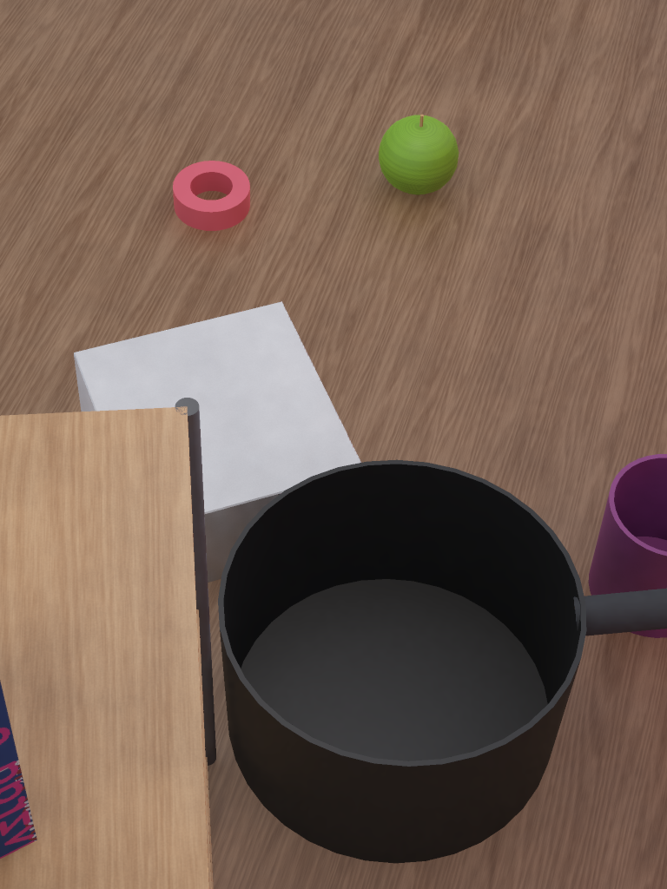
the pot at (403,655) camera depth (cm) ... 102.0
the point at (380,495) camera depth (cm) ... 99.3
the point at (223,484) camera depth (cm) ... 101.4
